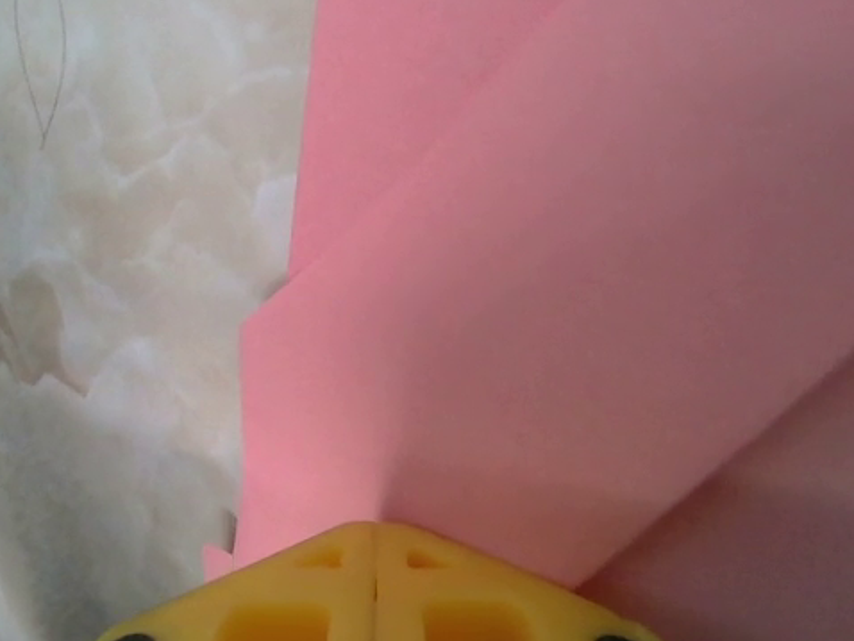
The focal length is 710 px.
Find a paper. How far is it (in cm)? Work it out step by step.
Location: (679, 209)
Opposite edges: (470, 102), (785, 407)
Apparent span = √((785 − 470)² + (407 − 102)²) = 438 px
Actual span ≈ 4.1 cm
Depth = focal length × actual span / apparent span = 710 × 4.1 / 438 = 6.6 cm
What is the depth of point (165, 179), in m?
0.111
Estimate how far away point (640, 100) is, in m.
0.062
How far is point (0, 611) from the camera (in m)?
0.221
